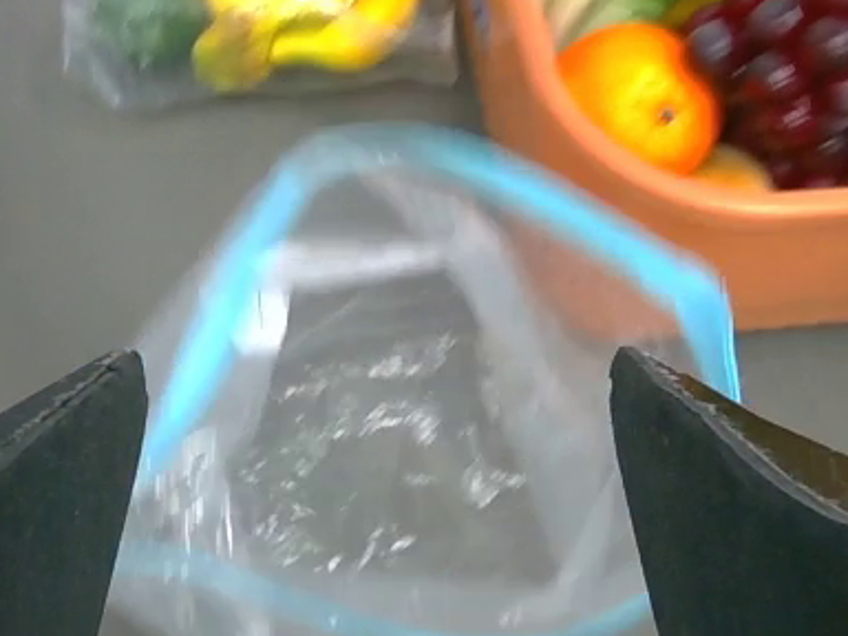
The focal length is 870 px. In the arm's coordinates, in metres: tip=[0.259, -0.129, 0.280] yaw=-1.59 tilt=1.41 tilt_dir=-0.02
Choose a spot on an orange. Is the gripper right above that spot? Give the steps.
Orange: pixel (630, 80)
Where the gripper would land: (368, 609)
Gap right in the image: about 0.100 m
Gap up in the image: about 0.171 m
Image right, in the arm's axes = (cos(yaw), sin(yaw)) = (cos(-1.59), sin(-1.59)) = (-0.019, -1.000)
Image up, in the arm's axes = (-sin(yaw), cos(yaw)) = (1.000, -0.019)
Move = gap right * image right + gap up * image up = 0.100 * (-0.019, -1.000) + 0.171 * (1.000, -0.019) = (0.169, -0.103) m
Target = tip + move = (0.259, -0.129) + (0.169, -0.103) = (0.428, -0.232) m
Distance to move = sqrt(0.169^2 + (-0.103)^2) = 0.198 m
Lined up (within 0.02 m)? 0.198 >= 0.02, so no
